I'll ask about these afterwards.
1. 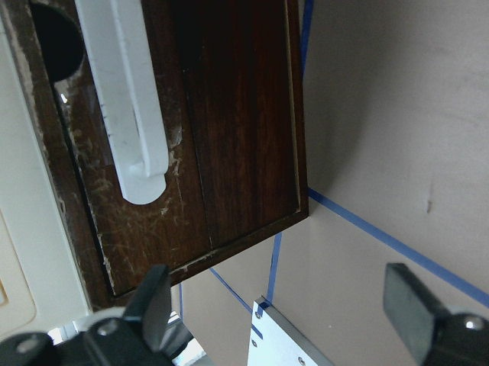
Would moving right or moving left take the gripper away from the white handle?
right
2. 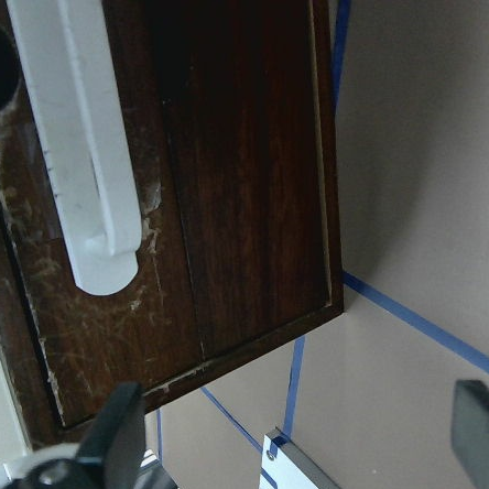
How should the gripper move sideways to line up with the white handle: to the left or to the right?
left
